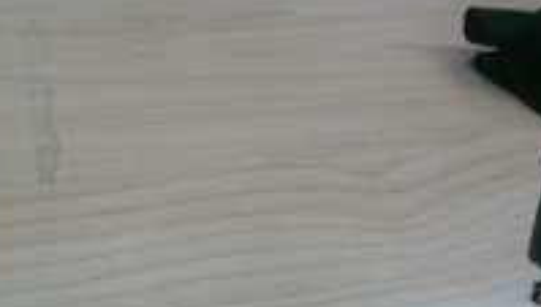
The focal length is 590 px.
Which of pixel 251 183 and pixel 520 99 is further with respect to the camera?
pixel 520 99

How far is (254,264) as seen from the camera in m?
0.19

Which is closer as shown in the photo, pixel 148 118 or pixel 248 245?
pixel 248 245

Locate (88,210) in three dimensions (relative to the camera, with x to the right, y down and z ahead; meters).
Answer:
(-0.062, 0.020, 0.196)

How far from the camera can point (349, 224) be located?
0.21 metres

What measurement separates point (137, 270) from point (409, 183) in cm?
11.1

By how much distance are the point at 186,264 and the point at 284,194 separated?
2.00 inches

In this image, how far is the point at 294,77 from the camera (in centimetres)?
29.5

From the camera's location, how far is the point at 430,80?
1.017ft

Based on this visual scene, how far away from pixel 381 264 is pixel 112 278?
84mm

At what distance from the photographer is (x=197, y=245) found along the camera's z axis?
0.19m

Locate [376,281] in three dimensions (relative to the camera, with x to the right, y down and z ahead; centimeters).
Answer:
(3.2, 3.9, 18.8)

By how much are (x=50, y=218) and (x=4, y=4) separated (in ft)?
0.65

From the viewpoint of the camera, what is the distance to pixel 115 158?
0.22 metres

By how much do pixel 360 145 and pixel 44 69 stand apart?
151 mm

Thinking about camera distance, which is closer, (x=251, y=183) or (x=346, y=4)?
(x=251, y=183)

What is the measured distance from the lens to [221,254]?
0.19 meters

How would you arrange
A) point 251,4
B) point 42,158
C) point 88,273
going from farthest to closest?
point 251,4, point 42,158, point 88,273

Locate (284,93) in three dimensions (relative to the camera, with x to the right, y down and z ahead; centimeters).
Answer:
(0.6, -2.8, 27.9)

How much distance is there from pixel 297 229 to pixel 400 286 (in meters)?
0.04

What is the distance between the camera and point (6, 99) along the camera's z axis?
24.7cm

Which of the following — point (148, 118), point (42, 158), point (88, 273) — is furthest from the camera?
point (148, 118)

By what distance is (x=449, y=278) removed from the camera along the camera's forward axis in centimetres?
19.4
